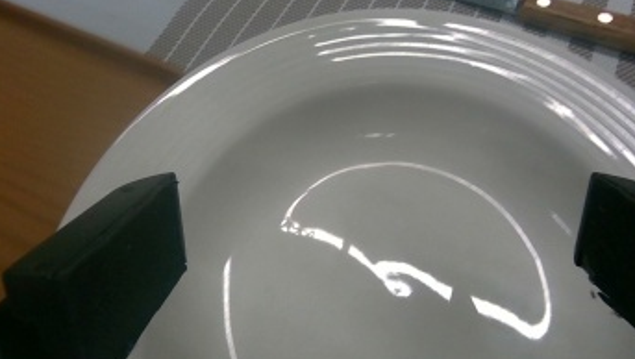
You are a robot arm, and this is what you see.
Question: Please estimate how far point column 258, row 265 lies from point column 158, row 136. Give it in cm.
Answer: roughly 5.6 cm

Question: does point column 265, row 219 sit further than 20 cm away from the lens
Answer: No.

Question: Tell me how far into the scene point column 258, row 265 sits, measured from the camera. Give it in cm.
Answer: About 14.3 cm from the camera.

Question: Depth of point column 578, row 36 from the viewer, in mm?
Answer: Roughly 179 mm from the viewpoint.

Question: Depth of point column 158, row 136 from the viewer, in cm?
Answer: About 14.0 cm from the camera.

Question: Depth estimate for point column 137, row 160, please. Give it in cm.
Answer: That's 13.7 cm.

